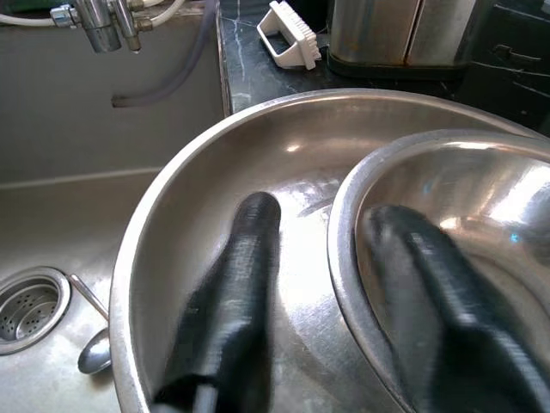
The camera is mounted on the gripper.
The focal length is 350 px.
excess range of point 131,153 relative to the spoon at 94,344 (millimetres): 125
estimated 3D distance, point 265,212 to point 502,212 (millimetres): 104
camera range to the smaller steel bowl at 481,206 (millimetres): 140
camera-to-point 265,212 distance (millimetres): 93
